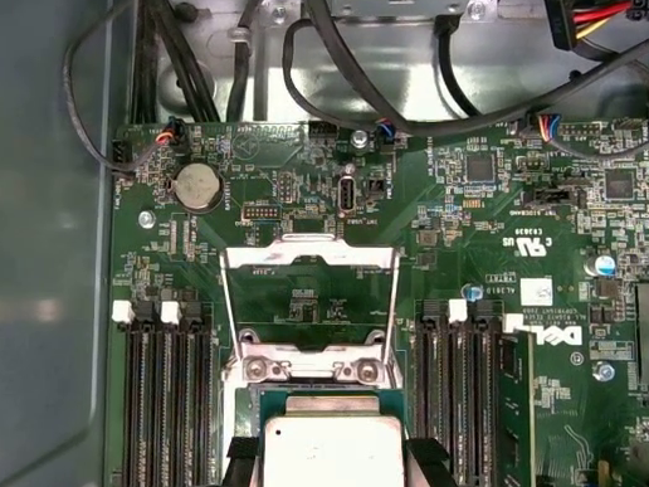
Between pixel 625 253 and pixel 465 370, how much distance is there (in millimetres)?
84

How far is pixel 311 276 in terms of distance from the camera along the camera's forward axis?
8.48 inches

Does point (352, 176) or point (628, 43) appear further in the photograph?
point (628, 43)

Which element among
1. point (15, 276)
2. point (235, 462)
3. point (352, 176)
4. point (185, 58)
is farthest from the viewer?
point (185, 58)

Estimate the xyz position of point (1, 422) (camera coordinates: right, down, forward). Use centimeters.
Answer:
(-9.9, 5.5, 14.6)

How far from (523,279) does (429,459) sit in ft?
0.35

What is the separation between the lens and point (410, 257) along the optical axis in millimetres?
215

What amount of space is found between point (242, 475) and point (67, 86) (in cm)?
15.0

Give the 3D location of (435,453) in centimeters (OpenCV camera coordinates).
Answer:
(3.0, 5.7, 13.6)

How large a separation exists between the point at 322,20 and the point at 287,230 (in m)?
0.09

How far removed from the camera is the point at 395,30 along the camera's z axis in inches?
9.39

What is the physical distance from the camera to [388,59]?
237 mm

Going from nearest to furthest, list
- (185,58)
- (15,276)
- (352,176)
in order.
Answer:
(15,276) → (352,176) → (185,58)

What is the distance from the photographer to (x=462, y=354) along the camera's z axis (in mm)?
208

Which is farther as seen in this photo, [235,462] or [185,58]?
[185,58]

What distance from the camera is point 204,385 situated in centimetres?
21.0

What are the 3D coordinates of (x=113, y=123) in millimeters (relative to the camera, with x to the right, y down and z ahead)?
(-96, -54, 220)

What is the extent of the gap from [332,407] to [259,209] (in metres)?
0.10

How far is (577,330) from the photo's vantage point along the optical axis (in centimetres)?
21.2

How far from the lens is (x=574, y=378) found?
210mm

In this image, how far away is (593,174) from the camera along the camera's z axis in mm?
218

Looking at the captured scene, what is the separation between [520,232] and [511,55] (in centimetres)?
8.5

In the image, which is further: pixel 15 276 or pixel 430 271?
pixel 430 271
